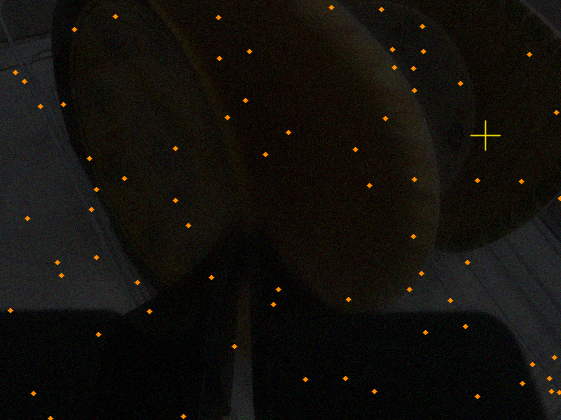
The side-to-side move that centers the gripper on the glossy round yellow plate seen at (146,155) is 5.1 centimetres left.
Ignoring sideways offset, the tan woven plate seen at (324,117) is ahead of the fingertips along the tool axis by 2.6 centimetres.
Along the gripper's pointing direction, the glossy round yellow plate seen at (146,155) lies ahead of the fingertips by 6.5 centimetres.
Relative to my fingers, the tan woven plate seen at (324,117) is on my right.
